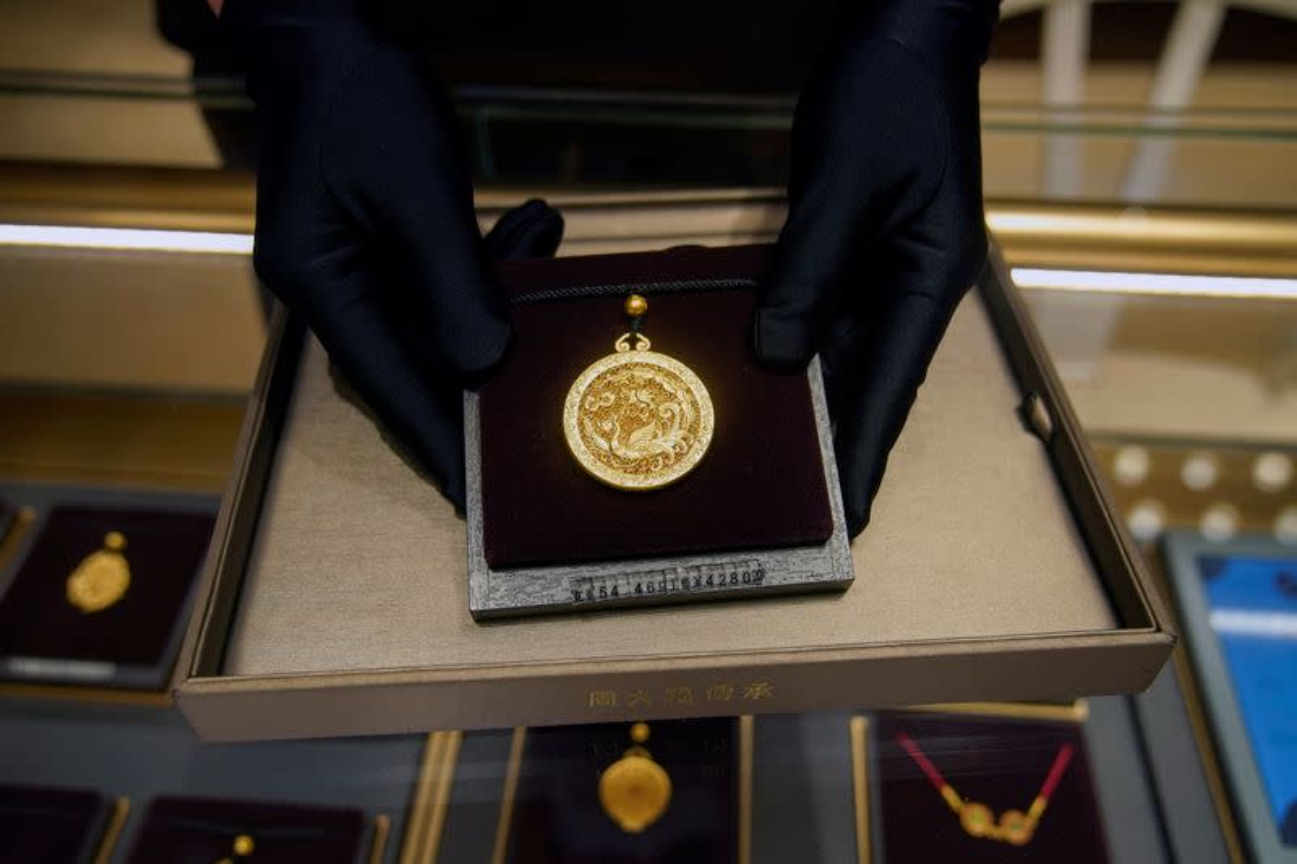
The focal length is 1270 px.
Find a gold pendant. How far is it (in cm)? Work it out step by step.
Location: (637, 414)
Endpoints: (628, 297), (644, 488)
Apparent span = sqrt((644 - 628)**2 + (488 - 297)**2) = 192 px
Real span ~ 6.0 cm
Distance = focal length * real span / apparent span = 1270 * 6.0 / 192 = 39.7 cm
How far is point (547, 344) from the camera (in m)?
0.416
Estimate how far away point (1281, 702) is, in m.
0.458
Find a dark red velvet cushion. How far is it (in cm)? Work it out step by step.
Location: (689, 509)
Endpoints: (482, 389), (819, 457)
Apparent span = sqrt((819 - 482)**2 + (457 - 389)**2) = 344 px
Real span ~ 10.8 cm
Distance = focal length * real span / apparent span = 1270 * 10.8 / 344 = 39.9 cm
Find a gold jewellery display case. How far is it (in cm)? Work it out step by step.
Location: (907, 623)
Endpoints: (201, 590), (1125, 534)
Apparent span = sqrt((1125 - 201)**2 + (590 - 534)**2) = 926 px
Real span ~ 29.9 cm
Distance = focal length * real span / apparent span = 1270 * 29.9 / 926 = 41.0 cm
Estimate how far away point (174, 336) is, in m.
0.572
